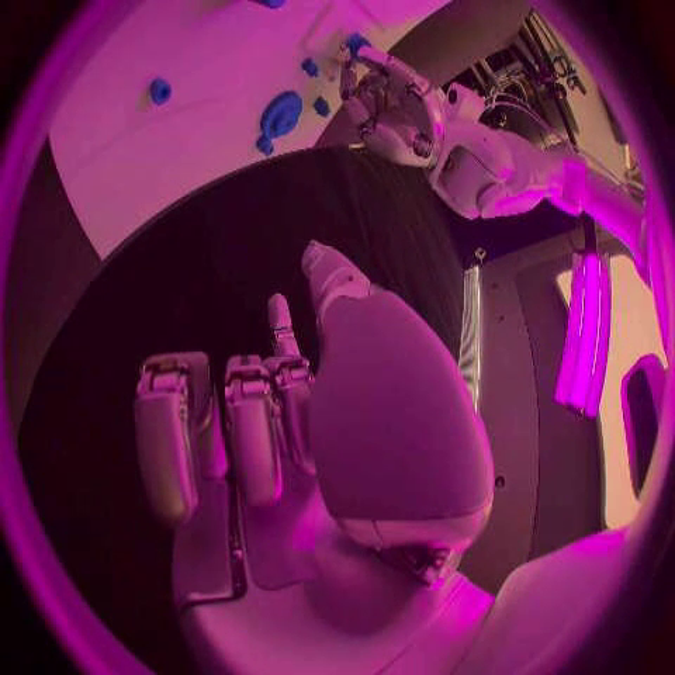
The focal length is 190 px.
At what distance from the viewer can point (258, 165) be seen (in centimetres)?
24.2

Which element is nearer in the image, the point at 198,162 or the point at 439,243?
the point at 198,162

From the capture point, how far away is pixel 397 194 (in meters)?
1.268

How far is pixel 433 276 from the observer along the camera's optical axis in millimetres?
1433

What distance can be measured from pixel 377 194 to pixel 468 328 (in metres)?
1.466

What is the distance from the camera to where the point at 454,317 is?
1650mm

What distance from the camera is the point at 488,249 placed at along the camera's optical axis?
2.086 m

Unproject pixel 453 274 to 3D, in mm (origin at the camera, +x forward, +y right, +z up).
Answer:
(1843, 1363, 553)

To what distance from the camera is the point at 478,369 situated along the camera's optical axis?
137.3 cm

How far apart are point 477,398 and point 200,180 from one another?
1.797 m

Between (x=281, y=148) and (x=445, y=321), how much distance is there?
1605mm

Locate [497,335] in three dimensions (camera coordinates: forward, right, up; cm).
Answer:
(143.6, 160.1, 0.6)

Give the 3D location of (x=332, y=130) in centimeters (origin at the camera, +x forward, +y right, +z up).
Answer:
(30.5, 0.0, 34.2)

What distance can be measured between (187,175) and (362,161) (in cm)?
125.8

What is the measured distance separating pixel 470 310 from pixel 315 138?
2228 millimetres

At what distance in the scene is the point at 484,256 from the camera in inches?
85.04

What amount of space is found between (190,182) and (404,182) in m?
1.786

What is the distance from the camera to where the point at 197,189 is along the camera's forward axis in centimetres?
17.8

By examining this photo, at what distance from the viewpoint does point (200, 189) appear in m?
0.183
